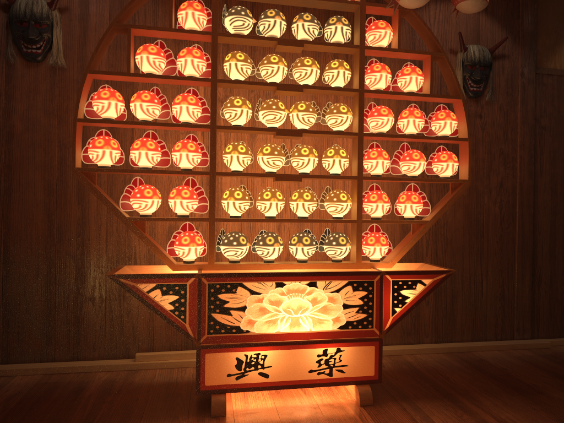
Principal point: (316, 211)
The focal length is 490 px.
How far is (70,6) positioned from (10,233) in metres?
1.31

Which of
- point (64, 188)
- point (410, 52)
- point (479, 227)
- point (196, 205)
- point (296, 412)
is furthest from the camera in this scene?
point (479, 227)

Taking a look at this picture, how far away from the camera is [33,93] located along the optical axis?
8.88 feet

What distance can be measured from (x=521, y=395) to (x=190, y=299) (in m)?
1.69

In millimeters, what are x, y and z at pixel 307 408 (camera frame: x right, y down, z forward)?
(-41, 904, 2229)

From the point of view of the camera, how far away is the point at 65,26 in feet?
8.99

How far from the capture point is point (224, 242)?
2.34 metres

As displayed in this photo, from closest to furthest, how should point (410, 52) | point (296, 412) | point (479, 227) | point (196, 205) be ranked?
point (296, 412) → point (196, 205) → point (410, 52) → point (479, 227)

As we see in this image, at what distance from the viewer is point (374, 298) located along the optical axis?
7.72 ft

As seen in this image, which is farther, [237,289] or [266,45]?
[266,45]

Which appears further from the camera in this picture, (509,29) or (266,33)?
(509,29)

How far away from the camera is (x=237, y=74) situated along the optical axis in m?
2.34

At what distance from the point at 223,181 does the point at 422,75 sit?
51.0 inches

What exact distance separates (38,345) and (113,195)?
0.92 meters

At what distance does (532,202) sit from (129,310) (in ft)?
8.90

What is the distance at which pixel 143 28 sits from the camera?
7.34ft

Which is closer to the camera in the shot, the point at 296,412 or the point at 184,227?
the point at 296,412

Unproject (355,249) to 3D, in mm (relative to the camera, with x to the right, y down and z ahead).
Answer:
(200, 194, 2472)

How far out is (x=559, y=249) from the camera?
11.3 ft

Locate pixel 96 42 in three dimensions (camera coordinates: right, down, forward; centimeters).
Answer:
(-125, -96, 277)

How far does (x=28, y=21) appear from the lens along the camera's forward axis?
104 inches

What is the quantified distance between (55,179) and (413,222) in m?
2.00

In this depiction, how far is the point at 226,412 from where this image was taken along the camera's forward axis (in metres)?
2.14
